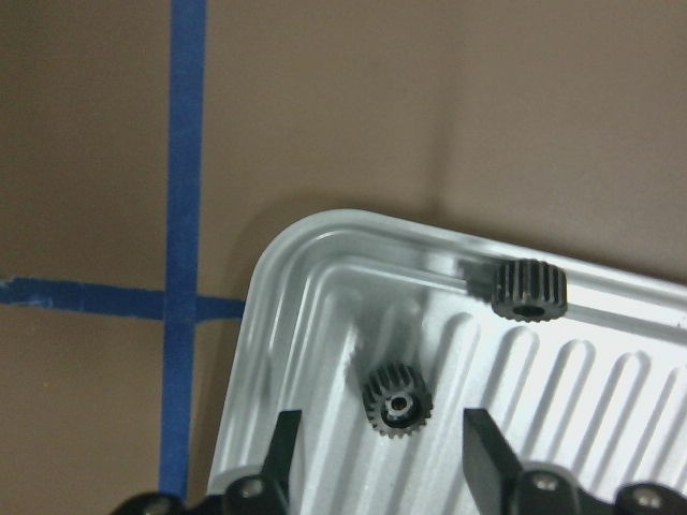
How much is the width of the small dark bearing gear at pixel column 397, row 397 (centimetres)? Just the number.

2.1

What's the range from the camera to the small dark bearing gear at pixel column 397, row 397 (centimetres)? Just the number.

16.1

